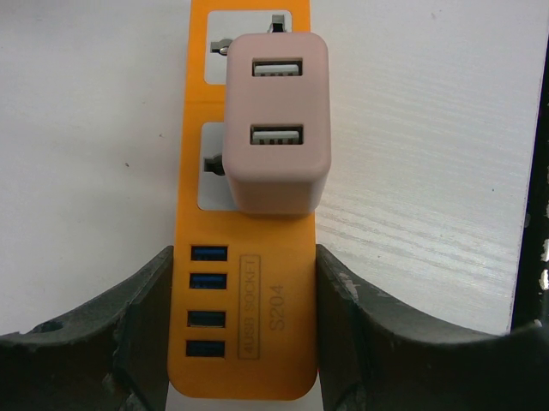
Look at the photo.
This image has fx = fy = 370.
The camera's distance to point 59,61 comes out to 18.2 cm.
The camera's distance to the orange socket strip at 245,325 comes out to 11.9 cm.
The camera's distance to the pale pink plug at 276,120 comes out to 8.8 cm.
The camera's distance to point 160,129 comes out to 17.2 cm.
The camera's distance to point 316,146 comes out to 8.6 cm.
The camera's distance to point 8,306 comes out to 15.3 cm.
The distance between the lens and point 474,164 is 16.5 cm.
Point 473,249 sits 15.6 cm from the camera.
